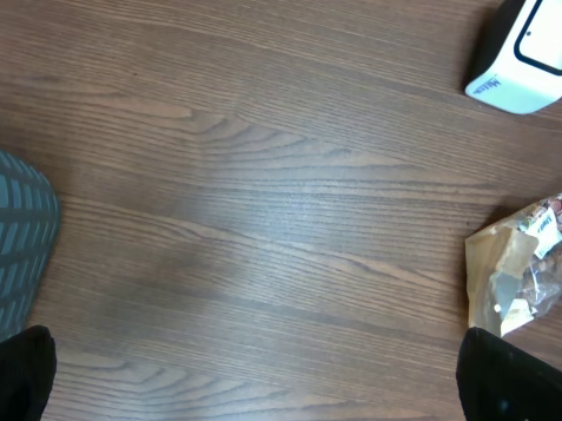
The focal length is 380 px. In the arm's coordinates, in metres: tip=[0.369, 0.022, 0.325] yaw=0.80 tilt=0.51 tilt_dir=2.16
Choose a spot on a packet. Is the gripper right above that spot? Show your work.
Packet: pixel (528, 252)
Spot straight below the gripper: (214, 255)
Offset right in the image ~ 0.334 m
Offset up in the image ~ 0.008 m
Image right, in the arm's axes = (cos(yaw), sin(yaw)) = (cos(0.80), sin(0.80)) = (0.697, 0.717)
Image up, in the arm's axes = (-sin(yaw), cos(yaw)) = (-0.717, 0.697)
Move = offset right * image right + offset up * image up = 0.334 * (0.697, 0.717) + 0.008 * (-0.717, 0.697) = (0.227, 0.245) m
Target = tip + move = (0.369, 0.022) + (0.227, 0.245) = (0.596, 0.267) m
Distance to move = sqrt(0.227**2 + 0.245**2) = 0.334 m
Lined up (within 0.02 m)? 0.334 >= 0.02, so no
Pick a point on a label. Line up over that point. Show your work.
Label: pixel (544, 230)
Spot straight below the gripper: (214, 255)
Offset right in the image ~ 0.355 m
Offset up in the image ~ 0.032 m
Image right, in the arm's axes = (cos(yaw), sin(yaw)) = (cos(0.80), sin(0.80)) = (0.697, 0.717)
Image up, in the arm's axes = (-sin(yaw), cos(yaw)) = (-0.717, 0.697)
Move = offset right * image right + offset up * image up = 0.355 * (0.697, 0.717) + 0.032 * (-0.717, 0.697) = (0.224, 0.277) m
Target = tip + move = (0.369, 0.022) + (0.224, 0.277) = (0.593, 0.299) m
Distance to move = sqrt(0.224**2 + 0.277**2) = 0.356 m
Lined up already (within 0.02 m)? 0.356 >= 0.02, so no
